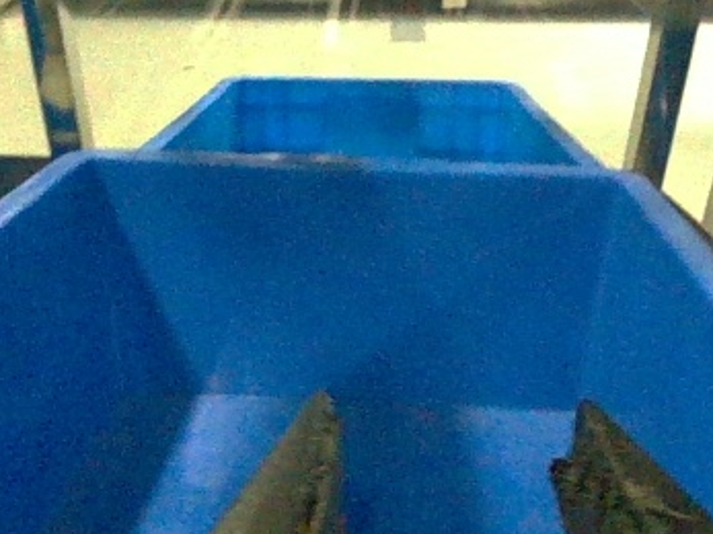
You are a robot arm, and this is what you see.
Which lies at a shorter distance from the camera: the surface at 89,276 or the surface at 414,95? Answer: The surface at 89,276
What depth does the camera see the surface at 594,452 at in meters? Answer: Roughly 0.087 meters
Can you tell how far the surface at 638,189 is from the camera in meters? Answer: Roughly 0.461 meters
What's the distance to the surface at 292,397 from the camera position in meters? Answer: Roughly 0.563 meters
